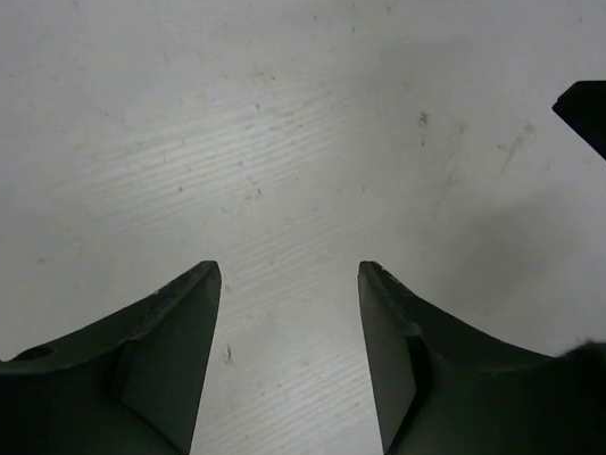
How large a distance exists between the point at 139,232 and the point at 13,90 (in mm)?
92

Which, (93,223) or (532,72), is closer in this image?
(93,223)

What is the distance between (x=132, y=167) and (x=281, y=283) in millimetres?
102

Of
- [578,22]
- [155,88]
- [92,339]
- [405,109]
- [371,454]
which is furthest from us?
[578,22]

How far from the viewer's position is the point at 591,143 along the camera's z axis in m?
0.174

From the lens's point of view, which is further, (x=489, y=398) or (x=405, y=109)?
(x=405, y=109)

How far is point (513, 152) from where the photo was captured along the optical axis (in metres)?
0.331

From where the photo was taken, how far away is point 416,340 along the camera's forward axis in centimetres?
8.0

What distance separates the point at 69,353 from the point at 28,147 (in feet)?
0.591

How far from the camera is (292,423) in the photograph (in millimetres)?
249

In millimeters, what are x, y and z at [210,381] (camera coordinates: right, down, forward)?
(-49, 82, 235)

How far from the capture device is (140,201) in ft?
0.756

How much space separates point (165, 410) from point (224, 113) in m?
0.188

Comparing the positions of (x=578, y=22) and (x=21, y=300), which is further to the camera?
(x=578, y=22)

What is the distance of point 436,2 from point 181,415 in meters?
0.322

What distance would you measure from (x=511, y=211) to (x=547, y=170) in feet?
0.174

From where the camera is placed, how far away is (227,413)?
23.7cm

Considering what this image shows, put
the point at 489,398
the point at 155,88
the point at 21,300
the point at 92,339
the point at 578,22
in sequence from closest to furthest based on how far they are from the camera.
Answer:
1. the point at 489,398
2. the point at 92,339
3. the point at 21,300
4. the point at 155,88
5. the point at 578,22

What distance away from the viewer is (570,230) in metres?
0.345

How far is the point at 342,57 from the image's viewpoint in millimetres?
284

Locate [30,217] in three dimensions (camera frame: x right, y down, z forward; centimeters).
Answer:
(-13.2, -0.5, 21.1)

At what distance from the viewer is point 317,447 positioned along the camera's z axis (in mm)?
253

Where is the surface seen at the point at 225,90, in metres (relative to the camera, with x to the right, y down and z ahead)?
(-0.044, -0.079, 0.253)
